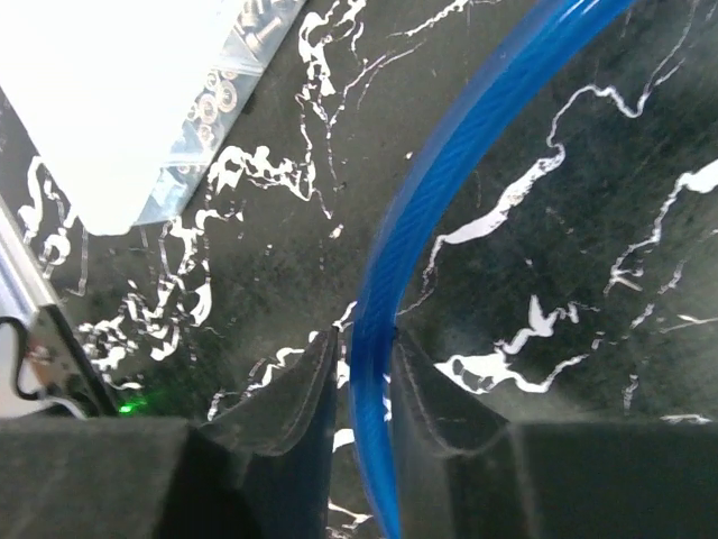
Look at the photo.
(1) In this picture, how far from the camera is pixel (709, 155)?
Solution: Close to 12.3 centimetres.
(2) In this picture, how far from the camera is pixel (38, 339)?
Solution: Close to 36.6 centimetres.
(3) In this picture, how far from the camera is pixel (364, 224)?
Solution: Close to 18.9 centimetres.
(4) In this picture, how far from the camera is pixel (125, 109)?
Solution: Close to 21.5 centimetres.
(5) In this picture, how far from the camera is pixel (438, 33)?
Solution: Close to 15.8 centimetres.
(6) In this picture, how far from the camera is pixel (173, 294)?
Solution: Close to 27.2 centimetres.
